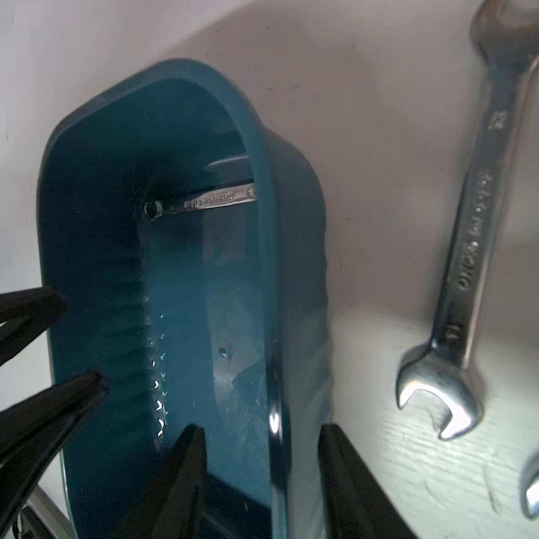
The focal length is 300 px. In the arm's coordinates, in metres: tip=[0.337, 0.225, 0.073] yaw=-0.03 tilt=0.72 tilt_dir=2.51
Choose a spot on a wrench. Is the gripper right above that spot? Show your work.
Wrench: at (513, 47)
Where the gripper would land: (334, 372)
Offset right in the picture ≈ 0.059 m
Offset up in the picture ≈ 0.117 m
Picture right, in the arm's axes = (cos(yaw), sin(yaw)) = (cos(-0.03), sin(-0.03)) = (1.000, -0.030)
Picture up, in the arm's axes = (-sin(yaw), cos(yaw)) = (0.030, 1.000)
Move = offset right · picture right + offset up · picture up = 0.059 · (1.000, -0.030) + 0.117 · (0.030, 1.000) = (0.063, 0.115) m
Target = tip + move = (0.337, 0.225) + (0.063, 0.115) = (0.400, 0.340) m
Length of the move = √(0.063² + 0.115²) = 0.131 m
Lined up (within 0.02 m)? 0.131 ≥ 0.02, so no
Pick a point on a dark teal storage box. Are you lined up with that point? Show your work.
Dark teal storage box: at (196, 317)
Where the gripper would land: (334, 372)
Offset right in the picture ≈ -0.087 m
Offset up in the picture ≈ 0.013 m
Picture right, in the arm's axes = (cos(yaw), sin(yaw)) = (cos(-0.03), sin(-0.03)) = (1.000, -0.030)
Picture up, in the arm's axes = (-sin(yaw), cos(yaw)) = (0.030, 1.000)
Move = offset right · picture right + offset up · picture up = -0.087 · (1.000, -0.030) + 0.013 · (0.030, 1.000) = (-0.087, 0.016) m
Target = tip + move = (0.337, 0.225) + (-0.087, 0.016) = (0.250, 0.241) m
Length of the move = √((-0.087)² + 0.016²) = 0.088 m
Lined up (within 0.02 m)? 0.088 ≥ 0.02, so no
